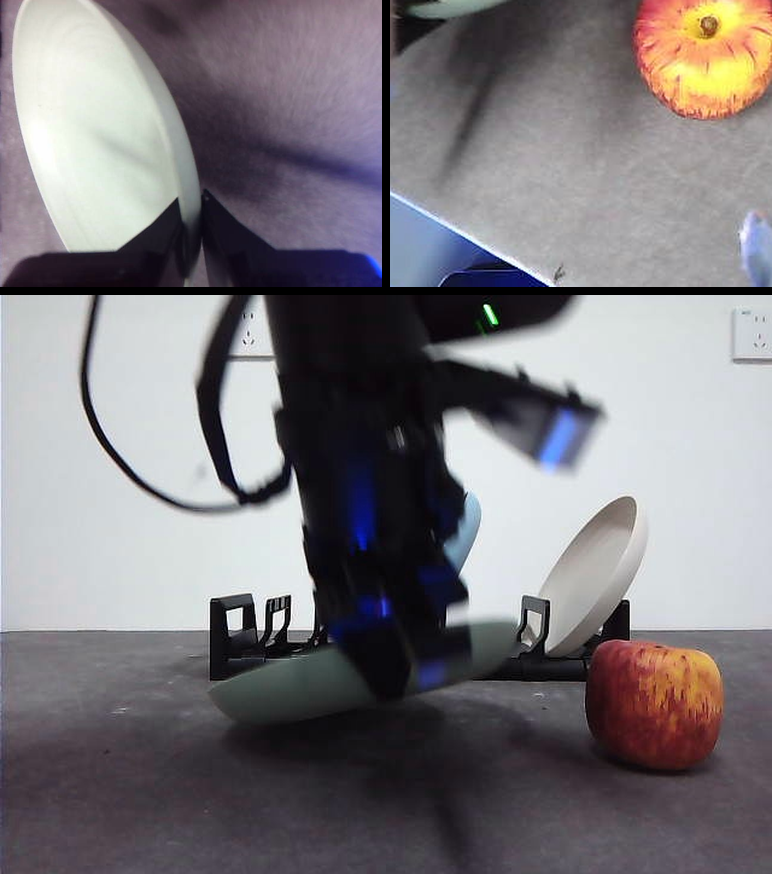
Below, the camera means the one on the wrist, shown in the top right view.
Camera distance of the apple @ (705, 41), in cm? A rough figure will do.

29 centimetres

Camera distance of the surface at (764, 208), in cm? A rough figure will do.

33 centimetres

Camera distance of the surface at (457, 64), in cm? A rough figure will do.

40 centimetres

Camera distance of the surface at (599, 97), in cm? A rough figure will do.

37 centimetres

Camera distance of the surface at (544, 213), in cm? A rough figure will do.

36 centimetres

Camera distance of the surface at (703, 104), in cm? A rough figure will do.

30 centimetres

